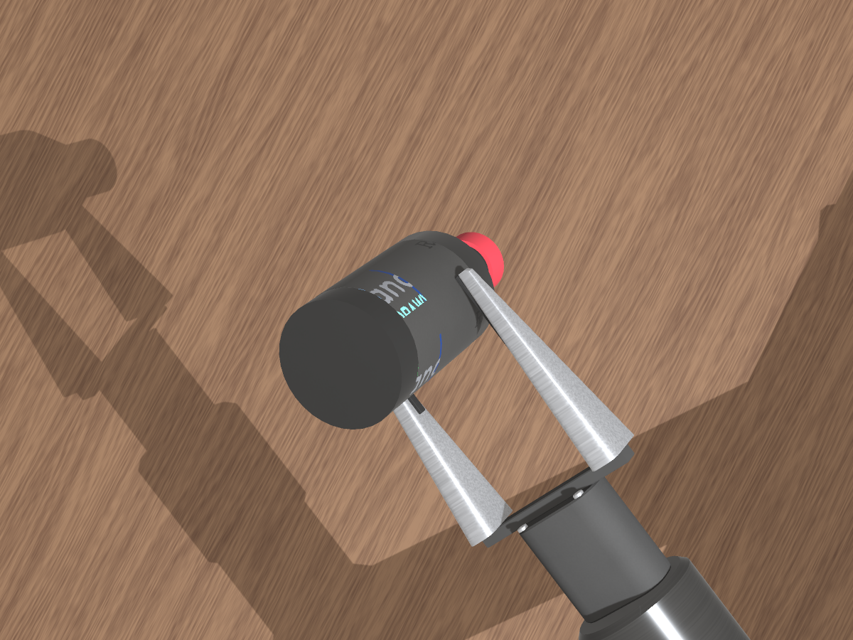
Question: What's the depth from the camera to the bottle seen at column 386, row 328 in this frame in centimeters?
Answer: 63

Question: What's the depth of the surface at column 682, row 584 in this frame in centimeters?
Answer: 68

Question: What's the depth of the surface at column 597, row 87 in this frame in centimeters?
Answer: 165

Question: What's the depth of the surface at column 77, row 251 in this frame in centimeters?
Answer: 164

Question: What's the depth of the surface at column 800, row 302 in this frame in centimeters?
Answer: 163

